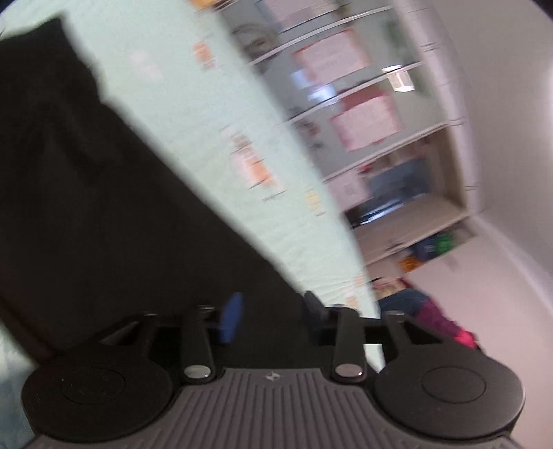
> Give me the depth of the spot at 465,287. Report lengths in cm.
about 203.3 centimetres
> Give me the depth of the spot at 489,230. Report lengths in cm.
about 226.6 centimetres
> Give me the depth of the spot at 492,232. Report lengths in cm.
about 222.2 centimetres
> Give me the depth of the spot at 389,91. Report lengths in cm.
about 209.4 centimetres
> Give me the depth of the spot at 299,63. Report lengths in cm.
about 203.9 centimetres
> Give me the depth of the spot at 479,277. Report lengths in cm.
about 199.2 centimetres
